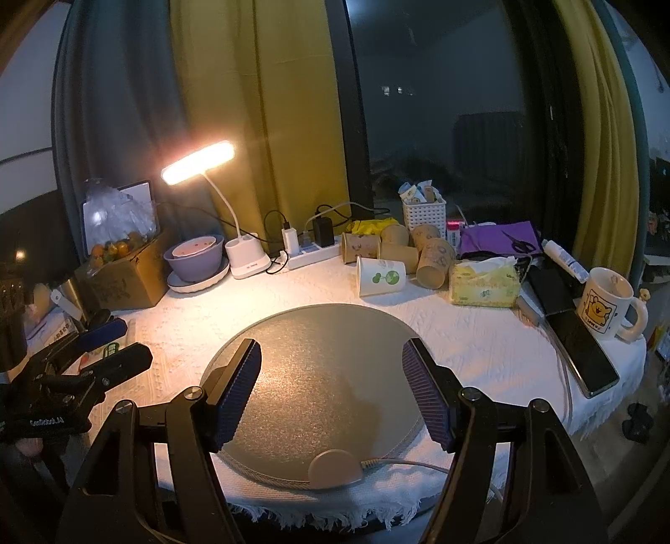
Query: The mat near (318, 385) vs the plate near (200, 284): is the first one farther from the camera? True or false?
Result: false
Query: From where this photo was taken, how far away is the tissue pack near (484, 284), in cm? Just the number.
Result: 35.7
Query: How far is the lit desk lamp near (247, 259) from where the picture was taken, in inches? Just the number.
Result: 24.7
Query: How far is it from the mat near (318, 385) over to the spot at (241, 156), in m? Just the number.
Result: 0.514
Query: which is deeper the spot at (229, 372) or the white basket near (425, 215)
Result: white basket near (425, 215)
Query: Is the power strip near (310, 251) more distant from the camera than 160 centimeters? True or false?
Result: false
